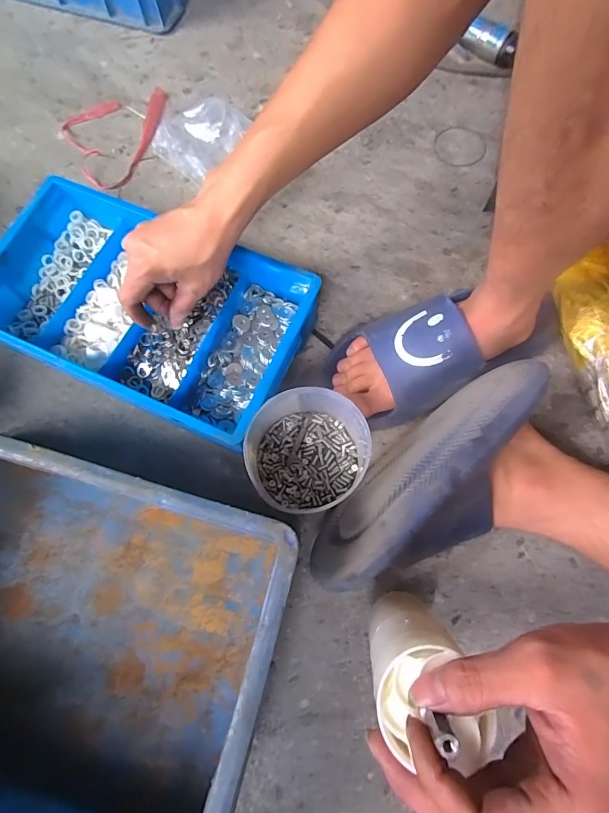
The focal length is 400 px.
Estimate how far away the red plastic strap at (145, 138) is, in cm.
59.4
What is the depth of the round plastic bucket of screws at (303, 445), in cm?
40.9
